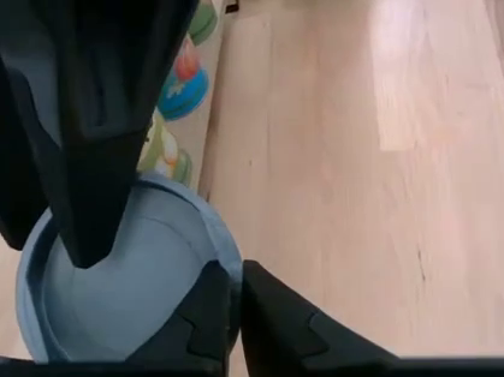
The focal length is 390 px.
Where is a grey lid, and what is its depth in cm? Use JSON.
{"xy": [94, 310], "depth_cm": 11.2}
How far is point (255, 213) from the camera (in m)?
0.329
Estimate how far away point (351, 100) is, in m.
0.345
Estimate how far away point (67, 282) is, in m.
0.114
